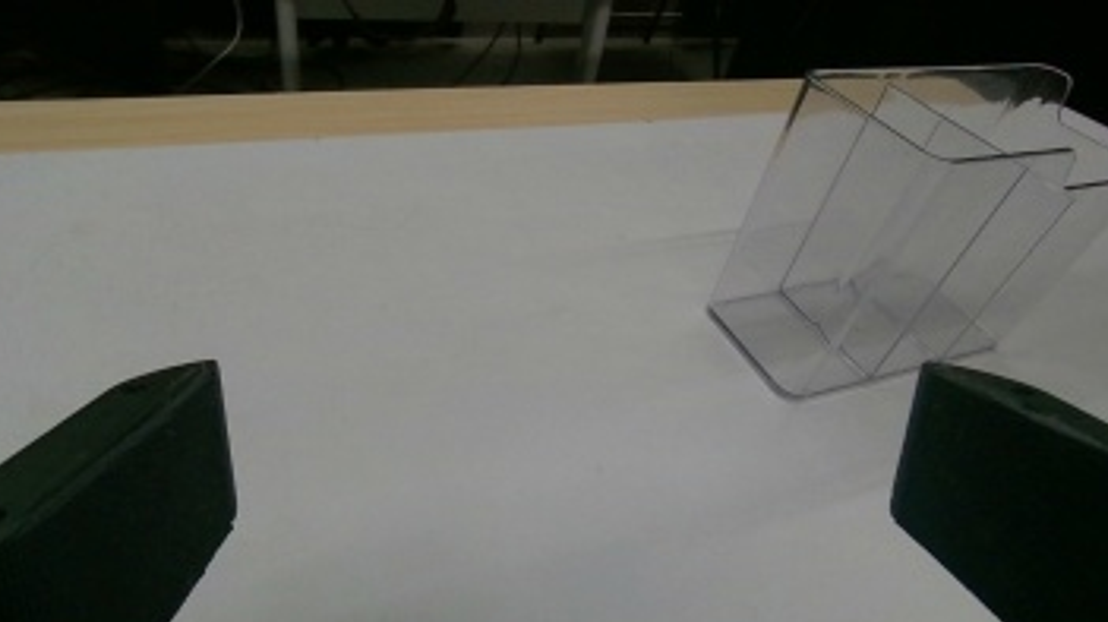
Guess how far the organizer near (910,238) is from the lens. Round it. 21 centimeters
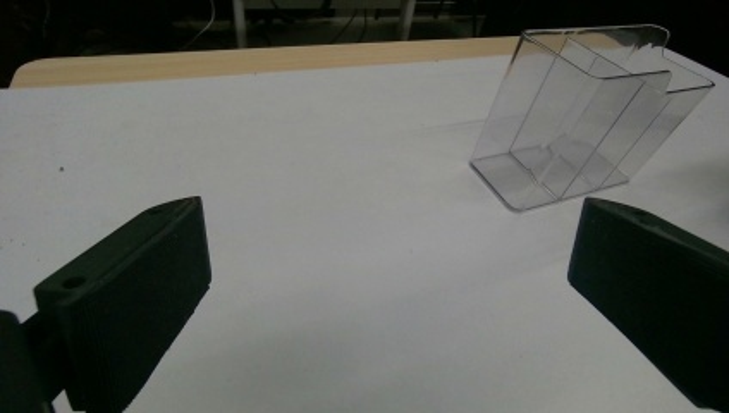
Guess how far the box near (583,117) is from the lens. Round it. 21 centimeters
